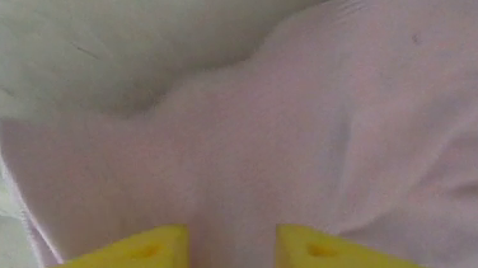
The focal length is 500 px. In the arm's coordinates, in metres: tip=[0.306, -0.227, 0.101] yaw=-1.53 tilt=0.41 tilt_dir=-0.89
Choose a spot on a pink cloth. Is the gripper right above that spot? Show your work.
Pink cloth: pixel (443, 117)
Going straight down, the gripper lands at: (174, 156)
Gap right in the image ≈ 0.111 m
Gap up in the image ≈ -0.009 m, ignoring height (the point only appears above the landing spot because of the viewpoint)
Image right, in the arm's axes = (cos(yaw), sin(yaw)) = (cos(-1.53), sin(-1.53)) = (0.041, -0.999)
Image up, in the arm's axes = (-sin(yaw), cos(yaw)) = (0.999, 0.041)
Move = gap right * image right + gap up * image up = 0.111 * (0.041, -0.999) + (-0.009) * (0.999, 0.041) = (-0.004, -0.111) m
Target = tip + move = (0.306, -0.227) + (-0.004, -0.111) = (0.302, -0.338) m
Length of the move = sqrt((-0.004)^2 + (-0.111)^2) = 0.111 m
Lined up (within 0.02 m)? 0.111 >= 0.02, so no
